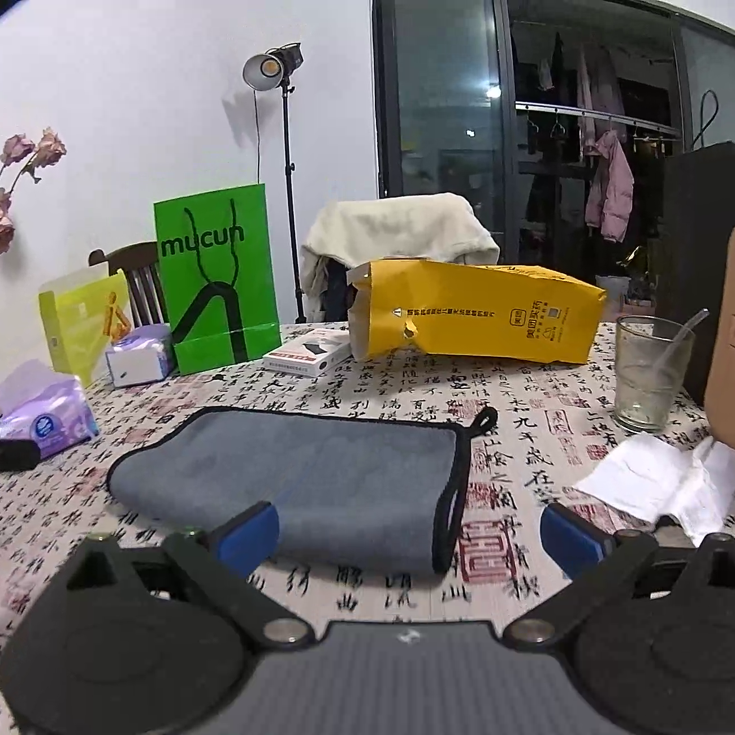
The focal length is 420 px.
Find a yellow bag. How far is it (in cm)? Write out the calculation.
Location: (527, 312)
Edge pixels: (475, 355), (476, 265)
Size in pixels = sqrt((476 - 475)^2 + (355 - 265)^2) = 90 px
True size ≈ 10.7 cm
Distance = focal length * true size / size in pixels = 420 * 10.7 / 90 = 49.9 cm
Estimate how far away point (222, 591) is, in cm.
6.3
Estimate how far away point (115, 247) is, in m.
0.891
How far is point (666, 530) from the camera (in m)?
0.260
